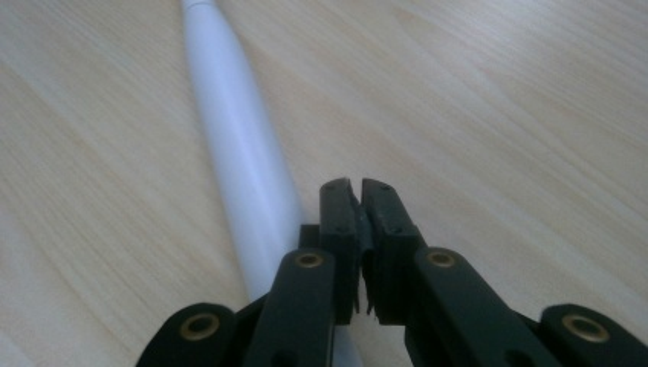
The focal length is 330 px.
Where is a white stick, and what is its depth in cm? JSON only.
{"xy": [252, 175], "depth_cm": 10.4}
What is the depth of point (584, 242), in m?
0.14
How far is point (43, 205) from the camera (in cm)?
12.5
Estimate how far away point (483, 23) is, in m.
0.17
